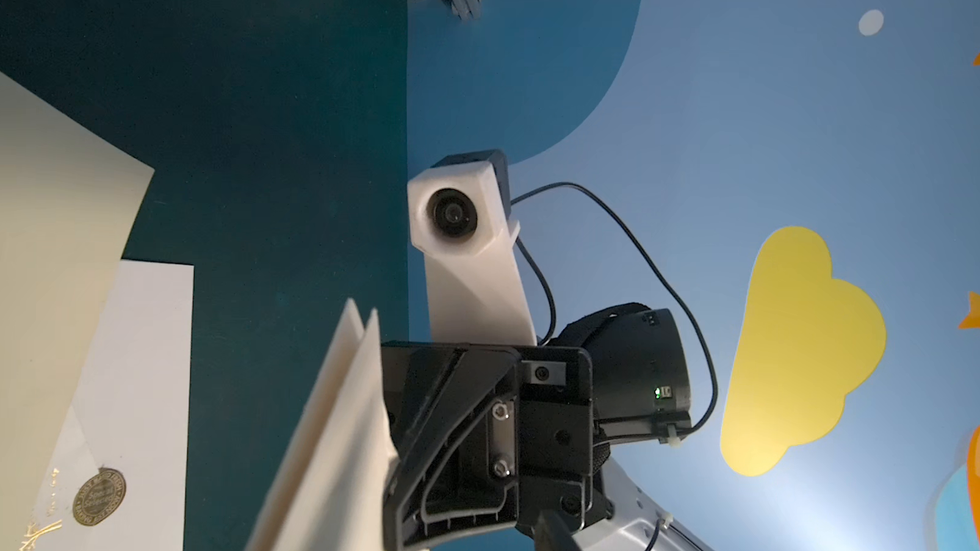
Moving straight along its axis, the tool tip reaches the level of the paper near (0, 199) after 9.7 cm.
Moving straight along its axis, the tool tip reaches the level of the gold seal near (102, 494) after 7.7 cm.
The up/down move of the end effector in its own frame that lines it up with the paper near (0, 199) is 4.3 cm up.
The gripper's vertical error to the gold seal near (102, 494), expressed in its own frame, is 9.3 cm down.
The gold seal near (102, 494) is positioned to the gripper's left.
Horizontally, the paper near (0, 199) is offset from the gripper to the left.
